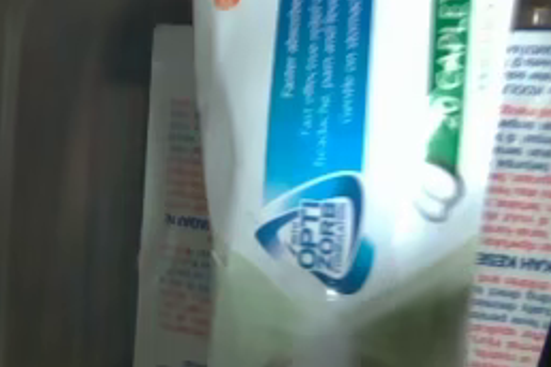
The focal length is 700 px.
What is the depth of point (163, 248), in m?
0.137
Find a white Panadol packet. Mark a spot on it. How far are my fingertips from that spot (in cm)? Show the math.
Where the fingertips would meet: pixel (189, 351), depth ≈ 9.5 cm
White Panadol packet: pixel (349, 50), depth ≈ 10.9 cm
Forward = object depth - fingertip depth = 10.9 - 9.5 = 1.4 cm
Right of the fingertips ≈ 2.5 cm
Down from the fingertips ≈ -4.2 cm
Total distance = √(forward² + right² + down²) = √(1.4² + 2.5² + (-4.2)²) = 5.1 cm
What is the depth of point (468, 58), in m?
0.104
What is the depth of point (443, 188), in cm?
10.4
